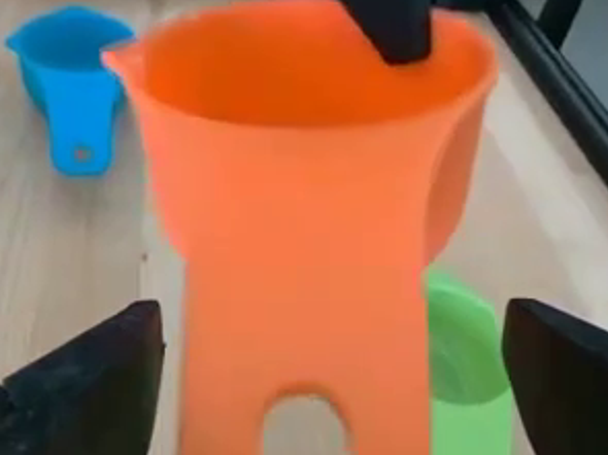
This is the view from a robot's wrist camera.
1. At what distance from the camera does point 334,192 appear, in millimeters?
~100 millimetres
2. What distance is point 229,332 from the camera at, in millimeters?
~90 millimetres
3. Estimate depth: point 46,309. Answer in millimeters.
~302 millimetres
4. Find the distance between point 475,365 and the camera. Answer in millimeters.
~302 millimetres
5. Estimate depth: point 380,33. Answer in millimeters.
~168 millimetres
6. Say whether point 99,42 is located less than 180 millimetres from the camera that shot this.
no
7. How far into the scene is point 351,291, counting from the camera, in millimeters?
~92 millimetres
